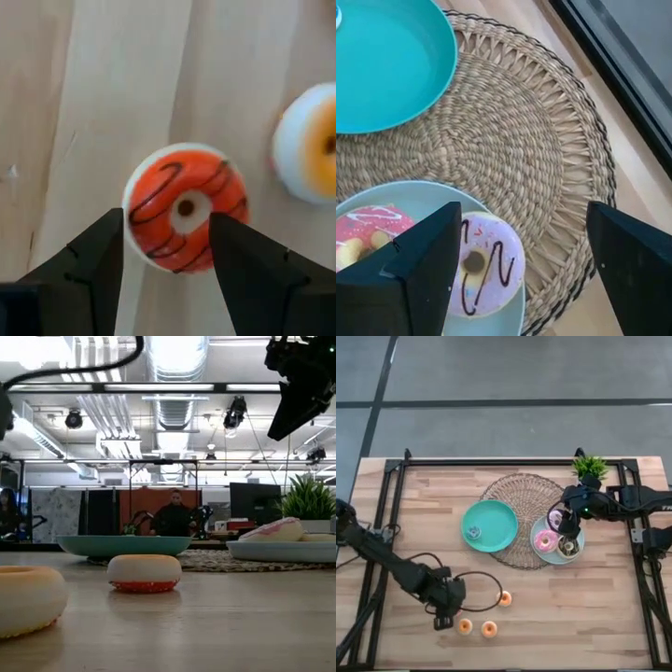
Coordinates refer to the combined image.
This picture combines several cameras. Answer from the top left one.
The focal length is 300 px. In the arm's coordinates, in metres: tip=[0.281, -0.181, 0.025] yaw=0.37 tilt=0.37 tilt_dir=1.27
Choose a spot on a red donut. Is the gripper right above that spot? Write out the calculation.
Red donut: pixel (185, 206)
Going straight down, the gripper lands at: (170, 223)
Gap right in the picture: about 0.008 m
Gap up in the picture: about 0.004 m
Picture right, in the arm's axes = (cos(yaw), sin(yaw)) = (cos(0.37), sin(0.37)) = (0.932, 0.362)
Picture up, in the arm's axes = (-sin(yaw), cos(yaw)) = (-0.362, 0.932)
Move = gap right * picture right + gap up * picture up = 0.008 * (0.932, 0.362) + 0.004 * (-0.362, 0.932) = (0.006, 0.007) m
Target = tip + move = (0.281, -0.181) + (0.006, 0.007) = (0.287, -0.174) m
Distance to move = sqrt(0.006^2 + 0.007^2) = 0.009 m
Lined up (within 0.02 m)? 0.009 < 0.02, so yes
